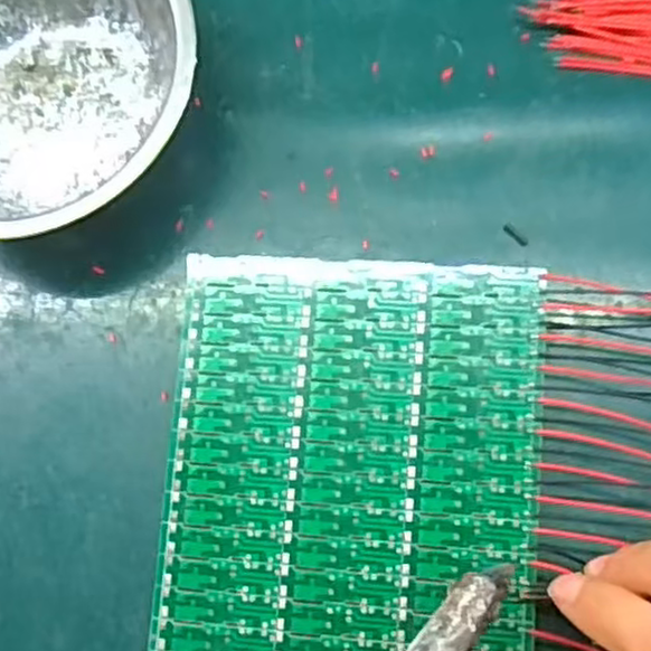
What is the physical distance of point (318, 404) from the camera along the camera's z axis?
0.26 meters

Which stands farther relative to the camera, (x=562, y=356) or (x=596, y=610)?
(x=562, y=356)

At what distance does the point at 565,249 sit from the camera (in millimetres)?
285

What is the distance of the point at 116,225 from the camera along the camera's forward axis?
0.974ft

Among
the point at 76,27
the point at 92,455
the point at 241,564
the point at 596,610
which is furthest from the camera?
the point at 76,27

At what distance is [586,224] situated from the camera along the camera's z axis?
0.29 metres

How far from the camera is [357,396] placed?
10.39 inches

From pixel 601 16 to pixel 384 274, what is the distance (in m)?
0.13

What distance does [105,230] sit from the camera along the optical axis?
297 mm

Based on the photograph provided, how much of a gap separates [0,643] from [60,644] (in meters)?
0.02

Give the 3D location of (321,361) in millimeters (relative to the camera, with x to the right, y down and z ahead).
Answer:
(-2, 13, 267)

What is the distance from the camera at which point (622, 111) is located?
0.29m

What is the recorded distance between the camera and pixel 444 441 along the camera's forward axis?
0.847 ft

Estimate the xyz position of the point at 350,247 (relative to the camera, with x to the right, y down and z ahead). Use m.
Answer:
(0.009, -0.028, 0.289)

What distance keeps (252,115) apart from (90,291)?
0.306 feet

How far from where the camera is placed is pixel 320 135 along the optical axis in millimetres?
302

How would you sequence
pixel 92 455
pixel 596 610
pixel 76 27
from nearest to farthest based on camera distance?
pixel 596 610 → pixel 92 455 → pixel 76 27

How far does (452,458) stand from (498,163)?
0.368 feet

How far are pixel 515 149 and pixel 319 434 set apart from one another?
0.425ft

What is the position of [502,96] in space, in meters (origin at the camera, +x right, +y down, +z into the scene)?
(0.066, -0.084, 0.299)

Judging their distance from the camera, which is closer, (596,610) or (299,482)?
(596,610)

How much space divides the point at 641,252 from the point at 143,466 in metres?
0.20
